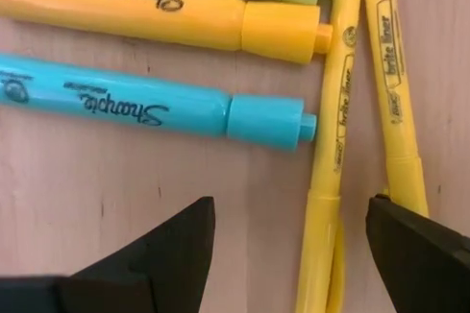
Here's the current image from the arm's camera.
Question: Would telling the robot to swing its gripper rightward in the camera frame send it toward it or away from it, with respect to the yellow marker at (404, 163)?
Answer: toward it

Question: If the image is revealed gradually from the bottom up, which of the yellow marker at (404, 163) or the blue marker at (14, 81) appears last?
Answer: the blue marker

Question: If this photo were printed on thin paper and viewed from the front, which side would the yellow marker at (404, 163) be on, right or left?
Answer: right

